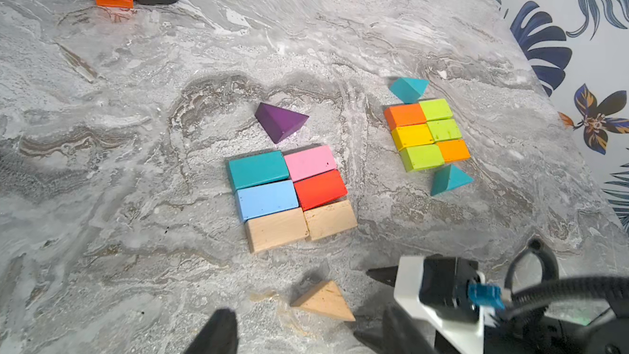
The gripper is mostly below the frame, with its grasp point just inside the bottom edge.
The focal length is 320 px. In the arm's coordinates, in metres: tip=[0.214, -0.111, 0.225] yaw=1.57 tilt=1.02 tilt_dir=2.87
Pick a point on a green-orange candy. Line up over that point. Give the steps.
Green-orange candy: at (425, 134)
Where the gripper would land: (212, 328)
Error right in the picture ≈ 0.260 m
Error up in the picture ≈ 0.224 m
Picture right, in the arm's axes = (cos(yaw), sin(yaw)) = (cos(1.57), sin(1.57)) = (0.001, 1.000)
Picture up, in the arm's axes = (-sin(yaw), cos(yaw)) = (-1.000, 0.001)
Move = error right · picture right + error up · picture up = 0.260 · (0.001, 1.000) + 0.224 · (-1.000, 0.001) = (-0.224, 0.260) m
New position = tip + move = (0.214, -0.111) + (-0.224, 0.260) = (-0.010, 0.149) m
Length of the move = √((-0.224)² + 0.260²) = 0.343 m
Lined up to begin with (within 0.02 m)? 0.343 ≥ 0.02, so no
